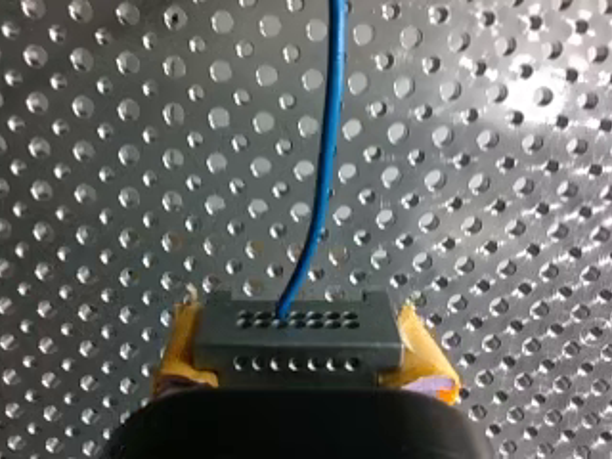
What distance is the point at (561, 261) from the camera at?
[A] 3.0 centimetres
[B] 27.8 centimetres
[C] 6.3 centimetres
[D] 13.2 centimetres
[B]
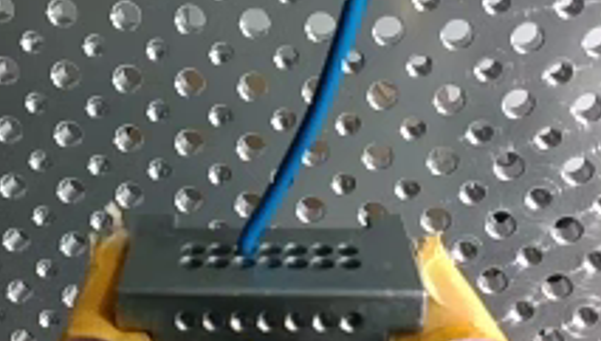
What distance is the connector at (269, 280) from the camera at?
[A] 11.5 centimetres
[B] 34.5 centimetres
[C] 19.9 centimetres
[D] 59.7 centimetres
[A]
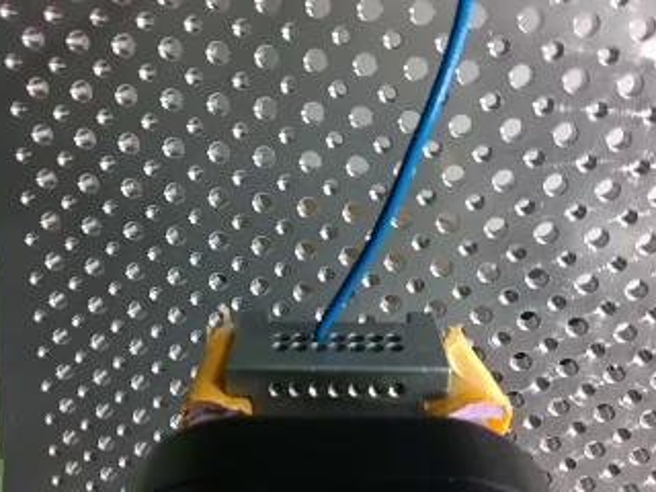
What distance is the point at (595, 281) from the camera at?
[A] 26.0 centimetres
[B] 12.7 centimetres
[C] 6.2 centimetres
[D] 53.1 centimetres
[A]
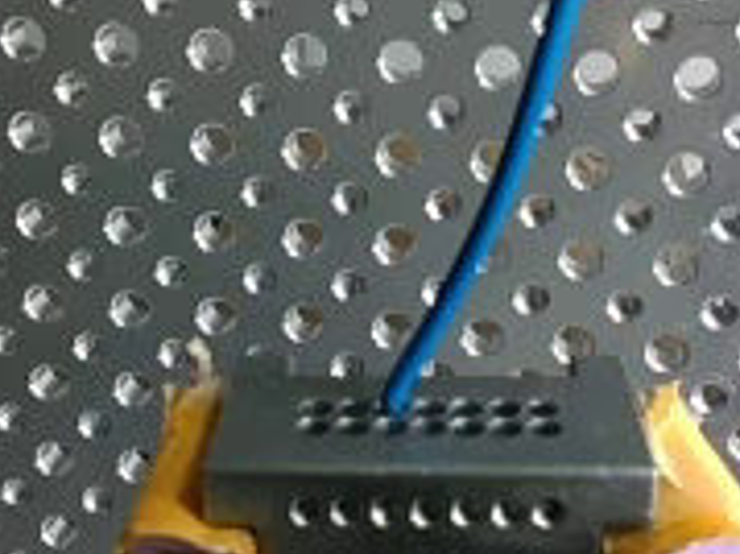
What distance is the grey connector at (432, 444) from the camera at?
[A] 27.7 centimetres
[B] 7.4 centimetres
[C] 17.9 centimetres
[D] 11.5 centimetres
[D]
